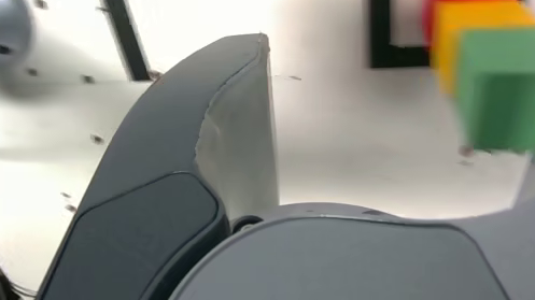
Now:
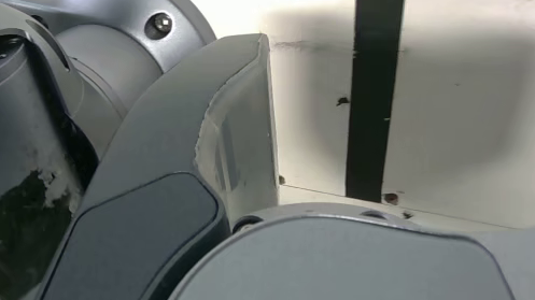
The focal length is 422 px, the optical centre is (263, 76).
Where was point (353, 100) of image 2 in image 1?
[105, 9]
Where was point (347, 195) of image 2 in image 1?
[130, 82]
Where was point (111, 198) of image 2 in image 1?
on the gripper
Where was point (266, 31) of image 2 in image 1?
out of view
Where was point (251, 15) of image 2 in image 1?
out of view
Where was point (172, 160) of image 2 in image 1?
on the gripper
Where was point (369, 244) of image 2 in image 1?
on the gripper
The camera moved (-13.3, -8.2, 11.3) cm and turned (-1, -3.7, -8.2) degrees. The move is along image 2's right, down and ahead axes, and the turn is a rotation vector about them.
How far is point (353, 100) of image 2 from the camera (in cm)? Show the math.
Match in image 1: (105, 9)
Lens distortion: small
Without the rotation = (105, 9) rotated by (1, 3.7, 8.2) degrees = (146, -17)
Shift in x = 146 − 353 = -207 px
Pixels from centre = 146 − 263 = -117 px
Depth = (focal length × move right − pixels from centre × move ahead) / shift = (422 × (-13.3) − (-117) × 11.3) / (-207) = (-5612.6 − (-1322.1)) / (-207) = -4290.5 / (-207) = 20.7 cm
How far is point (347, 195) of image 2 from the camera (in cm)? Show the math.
Match in image 1: (130, 82)
Lens distortion: small
Without the rotation = (130, 82) rotated by (1, 3.7, 8.2) degrees = (160, 58)
Shift in x = 160 − 347 = -187 px
Pixels from centre = 160 − 263 = -103 px
Depth = (focal length × move right − pixels from centre × move ahead) / shift = (422 × (-13.3) − (-103) × 11.3) / (-187) = (-5612.6 − (-1163.9)) / (-187) = -4448.7 / (-187) = 23.8 cm
